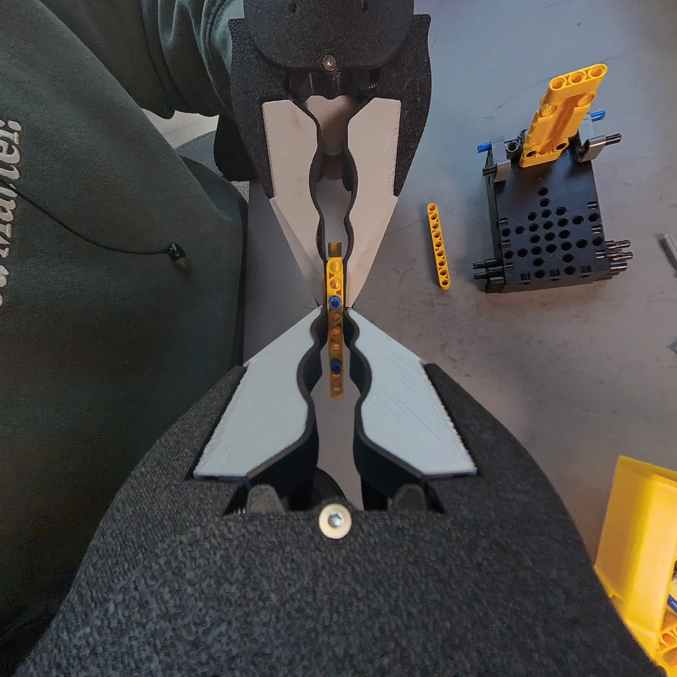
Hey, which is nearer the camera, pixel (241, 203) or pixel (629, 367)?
pixel (629, 367)
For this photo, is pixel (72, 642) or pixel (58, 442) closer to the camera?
pixel (72, 642)
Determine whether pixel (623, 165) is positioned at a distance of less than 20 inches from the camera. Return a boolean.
true
